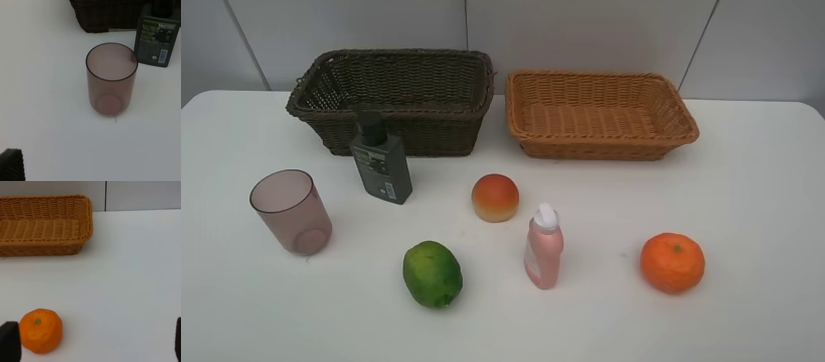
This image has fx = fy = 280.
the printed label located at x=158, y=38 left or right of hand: right
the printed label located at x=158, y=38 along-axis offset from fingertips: 13 in
